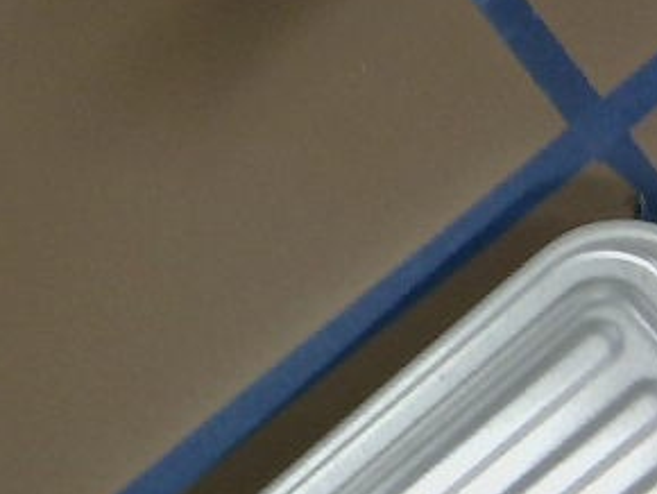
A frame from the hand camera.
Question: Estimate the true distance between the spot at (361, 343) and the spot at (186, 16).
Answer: Best guess: 9.0 cm.

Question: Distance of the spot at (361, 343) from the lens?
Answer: That's 26.1 cm.

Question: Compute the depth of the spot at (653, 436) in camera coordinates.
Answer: The camera is 26.6 cm from the spot at (653, 436).

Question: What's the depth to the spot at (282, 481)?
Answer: I'd estimate 25.9 cm.

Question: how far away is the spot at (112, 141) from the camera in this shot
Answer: 25.1 cm.

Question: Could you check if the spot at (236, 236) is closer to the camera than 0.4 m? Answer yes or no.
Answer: Yes

